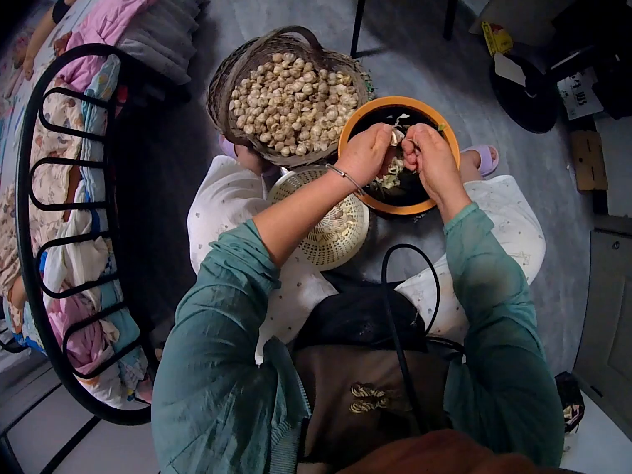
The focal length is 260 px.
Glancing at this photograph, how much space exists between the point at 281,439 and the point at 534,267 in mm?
446

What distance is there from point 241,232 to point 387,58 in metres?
0.807

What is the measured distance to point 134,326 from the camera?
45.4cm

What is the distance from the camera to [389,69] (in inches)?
28.54

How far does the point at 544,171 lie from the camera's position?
0.669 m

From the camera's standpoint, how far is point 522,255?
0.318 m

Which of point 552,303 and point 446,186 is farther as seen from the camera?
point 552,303

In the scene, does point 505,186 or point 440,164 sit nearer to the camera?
point 440,164

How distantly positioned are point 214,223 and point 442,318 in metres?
0.416

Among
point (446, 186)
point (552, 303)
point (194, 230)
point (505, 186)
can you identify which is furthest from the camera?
point (552, 303)

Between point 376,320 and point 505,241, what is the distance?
26.4 cm

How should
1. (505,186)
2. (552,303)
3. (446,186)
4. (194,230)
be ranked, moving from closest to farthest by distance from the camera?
(446,186), (194,230), (505,186), (552,303)

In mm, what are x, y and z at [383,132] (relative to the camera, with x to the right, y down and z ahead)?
(93, -153, 339)

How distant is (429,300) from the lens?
417 mm

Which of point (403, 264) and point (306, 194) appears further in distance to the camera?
point (403, 264)

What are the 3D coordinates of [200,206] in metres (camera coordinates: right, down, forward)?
(-0.193, -0.051, 0.392)

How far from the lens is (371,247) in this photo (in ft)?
2.629

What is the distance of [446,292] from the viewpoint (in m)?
0.405

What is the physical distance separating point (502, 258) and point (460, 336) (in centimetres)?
16.2

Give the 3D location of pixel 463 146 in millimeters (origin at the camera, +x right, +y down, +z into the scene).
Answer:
(493, -319, 728)

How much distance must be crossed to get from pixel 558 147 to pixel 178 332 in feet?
4.203

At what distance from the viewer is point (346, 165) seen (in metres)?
0.342

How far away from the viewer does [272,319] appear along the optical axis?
0.415 m
